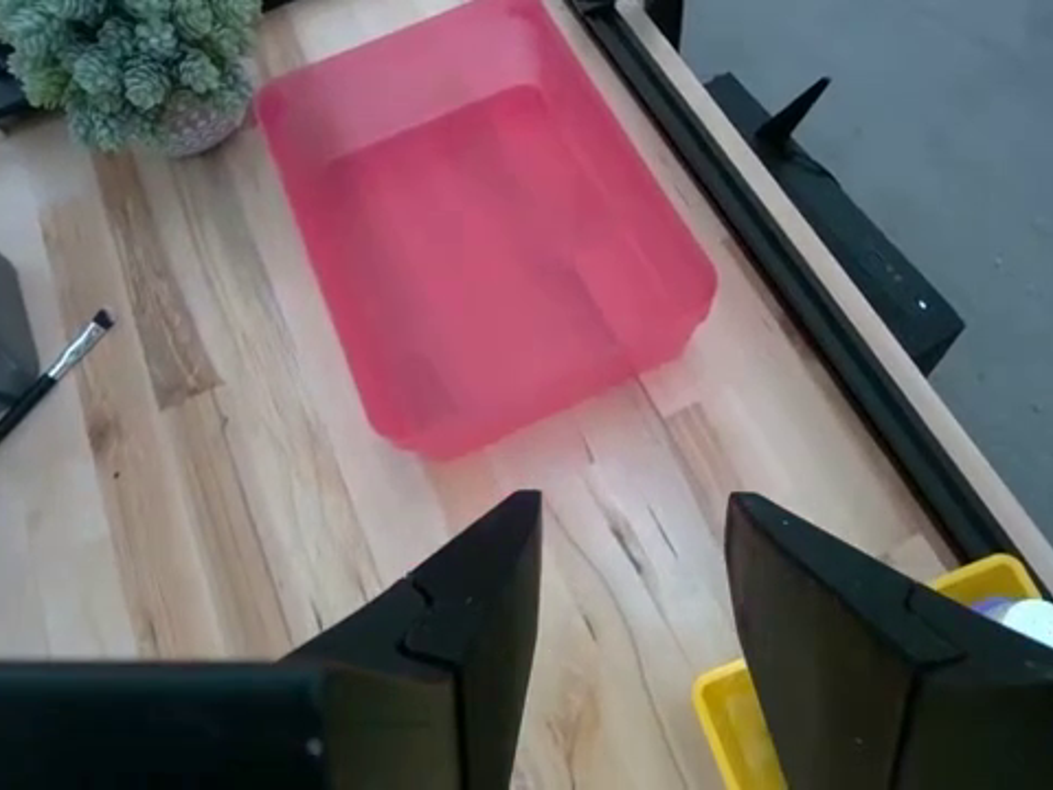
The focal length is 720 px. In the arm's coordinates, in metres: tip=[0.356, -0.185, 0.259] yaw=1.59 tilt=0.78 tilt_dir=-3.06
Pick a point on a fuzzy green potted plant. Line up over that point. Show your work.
Fuzzy green potted plant: at (121, 62)
Where the gripper would land: (624, 657)
Gap right in the picture: about -0.268 m
Gap up in the picture: about 0.301 m
Picture right, in the arm's axes = (cos(yaw), sin(yaw)) = (cos(1.59), sin(1.59)) = (-0.019, 1.000)
Picture up, in the arm's axes = (-sin(yaw), cos(yaw)) = (-1.000, -0.019)
Move = gap right * picture right + gap up * picture up = -0.268 * (-0.019, 1.000) + 0.301 * (-1.000, -0.019) = (-0.296, -0.274) m
New position = tip + move = (0.356, -0.185) + (-0.296, -0.274) = (0.060, -0.459) m
Distance to move = sqrt((-0.296)^2 + (-0.274)^2) = 0.403 m
Lined up before moving (within 0.02 m)? 0.403 >= 0.02, so no
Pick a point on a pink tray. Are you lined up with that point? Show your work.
Pink tray: at (512, 264)
Where the gripper would land: (624, 657)
Gap right in the picture: about -0.063 m
Gap up in the picture: about 0.231 m
Picture right, in the arm's axes = (cos(yaw), sin(yaw)) = (cos(1.59), sin(1.59)) = (-0.019, 1.000)
Picture up, in the arm's axes = (-sin(yaw), cos(yaw)) = (-1.000, -0.019)
Move = gap right * picture right + gap up * picture up = -0.063 * (-0.019, 1.000) + 0.231 * (-1.000, -0.019) = (-0.230, -0.067) m
New position = tip + move = (0.356, -0.185) + (-0.230, -0.067) = (0.126, -0.252) m
Distance to move = sqrt((-0.230)^2 + (-0.067)^2) = 0.240 m
Lined up (within 0.02 m)? 0.240 >= 0.02, so no
